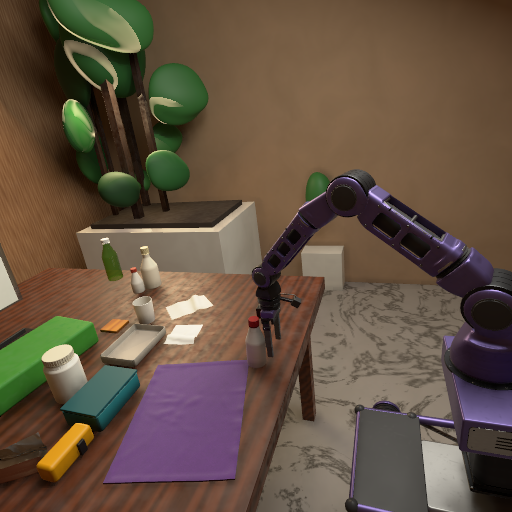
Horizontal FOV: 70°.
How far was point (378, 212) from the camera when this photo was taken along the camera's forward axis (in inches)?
29.76

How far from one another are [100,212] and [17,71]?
124.4cm

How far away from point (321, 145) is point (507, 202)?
1374 mm

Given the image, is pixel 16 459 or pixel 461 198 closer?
pixel 16 459

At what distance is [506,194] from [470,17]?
1.16 metres

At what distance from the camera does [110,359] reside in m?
1.21

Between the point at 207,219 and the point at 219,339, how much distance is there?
4.538ft

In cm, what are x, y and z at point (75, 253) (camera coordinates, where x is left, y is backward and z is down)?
(156.4, -314.7, -2.2)

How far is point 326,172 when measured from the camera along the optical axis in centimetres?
286.6

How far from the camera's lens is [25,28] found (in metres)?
2.68

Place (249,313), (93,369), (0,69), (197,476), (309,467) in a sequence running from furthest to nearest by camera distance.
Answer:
(0,69) > (309,467) > (249,313) > (93,369) > (197,476)

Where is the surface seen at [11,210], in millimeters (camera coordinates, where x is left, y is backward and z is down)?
(1751, -2602, -326)

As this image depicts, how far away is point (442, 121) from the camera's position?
248.8cm

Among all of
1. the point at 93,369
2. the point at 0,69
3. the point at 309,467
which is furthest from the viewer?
the point at 0,69

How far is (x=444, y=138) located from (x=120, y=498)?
271.9cm

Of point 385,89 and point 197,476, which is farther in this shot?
point 385,89

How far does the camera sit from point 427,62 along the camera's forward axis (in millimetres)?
2384

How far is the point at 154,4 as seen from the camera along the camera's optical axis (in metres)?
2.77

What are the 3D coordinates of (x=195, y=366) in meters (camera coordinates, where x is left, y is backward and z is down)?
(0.191, -1.149, 0.349)

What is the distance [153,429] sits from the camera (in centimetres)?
93.3

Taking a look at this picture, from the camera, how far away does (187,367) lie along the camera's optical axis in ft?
3.77

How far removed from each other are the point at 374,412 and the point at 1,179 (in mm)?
2757

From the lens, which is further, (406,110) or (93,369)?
(406,110)
